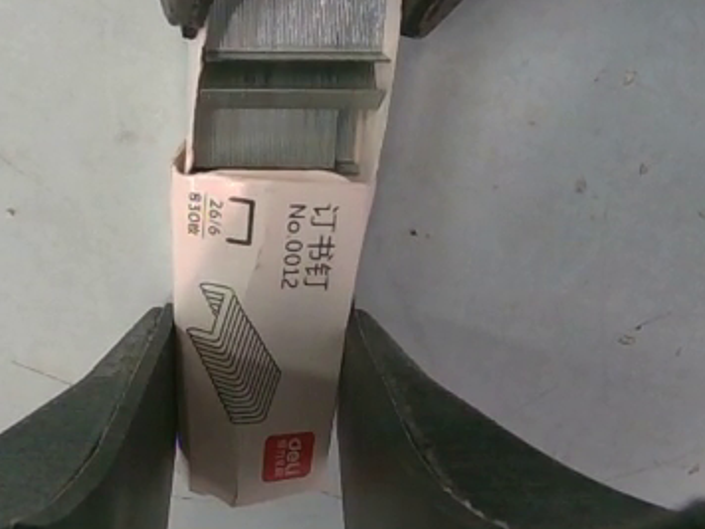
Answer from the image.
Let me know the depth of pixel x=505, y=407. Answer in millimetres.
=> 169
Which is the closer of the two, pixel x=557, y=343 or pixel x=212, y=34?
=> pixel x=212, y=34
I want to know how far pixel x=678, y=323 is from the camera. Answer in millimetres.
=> 166
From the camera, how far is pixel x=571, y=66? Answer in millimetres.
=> 140
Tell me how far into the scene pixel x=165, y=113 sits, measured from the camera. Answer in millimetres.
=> 133
